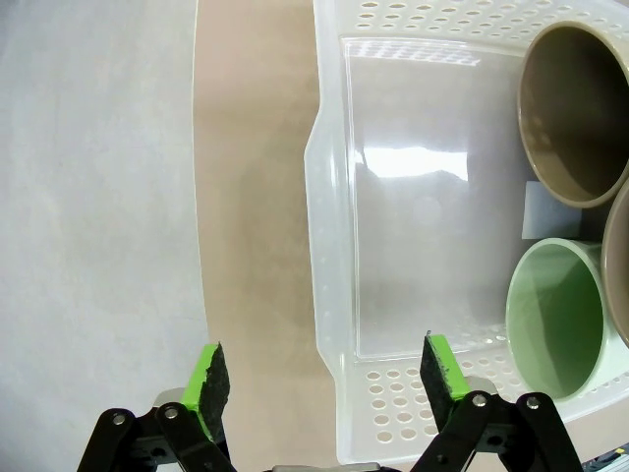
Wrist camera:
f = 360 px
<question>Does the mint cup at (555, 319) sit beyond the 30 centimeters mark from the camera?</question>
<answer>No</answer>
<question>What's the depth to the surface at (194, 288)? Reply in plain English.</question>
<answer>Looking through the camera, the surface at (194, 288) is about 111.9 centimeters away.</answer>
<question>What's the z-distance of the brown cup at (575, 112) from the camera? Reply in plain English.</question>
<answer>The camera sees the brown cup at (575, 112) at a depth of 15.0 centimeters.</answer>
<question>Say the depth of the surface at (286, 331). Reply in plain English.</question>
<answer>The surface at (286, 331) has a depth from the camera of 21.1 centimeters.</answer>
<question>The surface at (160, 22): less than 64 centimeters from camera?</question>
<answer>No</answer>
